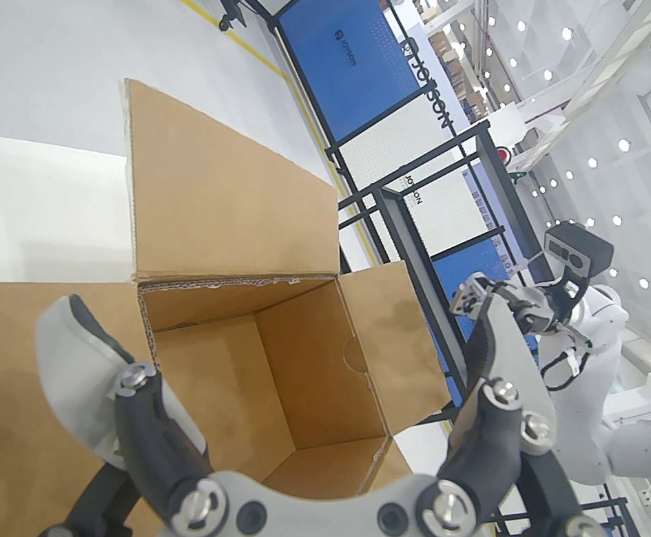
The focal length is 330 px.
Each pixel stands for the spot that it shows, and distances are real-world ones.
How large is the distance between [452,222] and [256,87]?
1998 mm

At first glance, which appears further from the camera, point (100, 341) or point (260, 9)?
point (260, 9)

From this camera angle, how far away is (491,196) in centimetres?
290.0

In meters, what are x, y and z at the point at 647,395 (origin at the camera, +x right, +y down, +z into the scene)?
(4.364, 1.706, 4.108)

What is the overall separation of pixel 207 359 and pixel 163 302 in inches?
6.66

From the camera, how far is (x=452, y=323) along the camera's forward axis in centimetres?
127.3

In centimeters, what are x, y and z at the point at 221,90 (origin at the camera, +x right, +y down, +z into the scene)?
(-64.0, -109.5, 205.0)

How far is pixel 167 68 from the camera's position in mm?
1658

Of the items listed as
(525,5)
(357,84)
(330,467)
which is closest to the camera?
(330,467)

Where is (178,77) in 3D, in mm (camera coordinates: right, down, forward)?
(-762, -988, 1711)

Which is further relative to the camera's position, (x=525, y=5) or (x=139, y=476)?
(x=525, y=5)

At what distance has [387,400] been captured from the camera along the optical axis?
0.44 metres

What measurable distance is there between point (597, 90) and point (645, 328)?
3.69 m

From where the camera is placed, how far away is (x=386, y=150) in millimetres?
3265

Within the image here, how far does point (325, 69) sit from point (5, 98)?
9.984 feet

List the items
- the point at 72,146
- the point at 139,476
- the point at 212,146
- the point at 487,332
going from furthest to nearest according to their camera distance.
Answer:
the point at 72,146, the point at 212,146, the point at 487,332, the point at 139,476

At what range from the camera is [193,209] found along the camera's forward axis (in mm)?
236

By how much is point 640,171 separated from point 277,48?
478.5 cm

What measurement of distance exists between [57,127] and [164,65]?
84.0 cm

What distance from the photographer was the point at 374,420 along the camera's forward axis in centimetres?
43.1

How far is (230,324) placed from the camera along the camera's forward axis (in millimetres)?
467

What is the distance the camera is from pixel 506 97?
16.300ft
